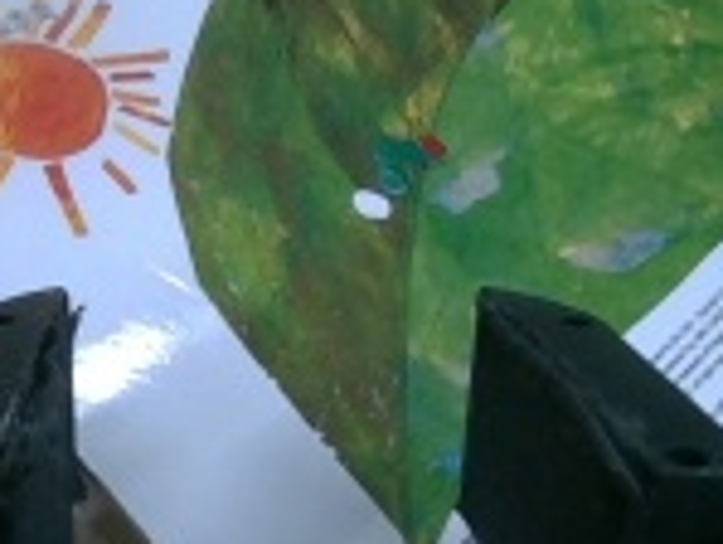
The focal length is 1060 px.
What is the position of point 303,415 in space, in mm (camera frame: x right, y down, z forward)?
(-7, 17, 128)

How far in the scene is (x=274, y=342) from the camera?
5.26 inches

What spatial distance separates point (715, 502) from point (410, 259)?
78mm

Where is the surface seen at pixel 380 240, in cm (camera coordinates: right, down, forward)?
(0.2, -0.4, 14.9)

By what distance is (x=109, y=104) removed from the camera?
0.150 meters

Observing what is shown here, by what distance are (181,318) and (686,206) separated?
8.3cm

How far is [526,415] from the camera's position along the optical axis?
0.088 metres

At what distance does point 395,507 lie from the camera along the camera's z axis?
11.0 centimetres

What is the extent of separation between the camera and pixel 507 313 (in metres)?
0.094

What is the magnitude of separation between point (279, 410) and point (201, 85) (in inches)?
2.21

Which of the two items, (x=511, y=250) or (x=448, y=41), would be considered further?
(x=448, y=41)

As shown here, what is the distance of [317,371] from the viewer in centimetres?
13.3

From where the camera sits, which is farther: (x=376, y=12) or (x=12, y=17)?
(x=376, y=12)

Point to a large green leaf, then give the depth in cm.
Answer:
(463, 148), 16.5 cm

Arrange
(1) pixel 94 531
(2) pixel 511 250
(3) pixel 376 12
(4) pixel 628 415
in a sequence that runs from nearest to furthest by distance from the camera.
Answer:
1. (4) pixel 628 415
2. (1) pixel 94 531
3. (2) pixel 511 250
4. (3) pixel 376 12

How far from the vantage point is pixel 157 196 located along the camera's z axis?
143 millimetres

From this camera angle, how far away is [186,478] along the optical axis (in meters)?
0.118

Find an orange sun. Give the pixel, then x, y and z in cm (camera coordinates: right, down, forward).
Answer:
[26, 99], at (-4.8, -2.5, 14.6)

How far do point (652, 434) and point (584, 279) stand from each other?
7.5 cm
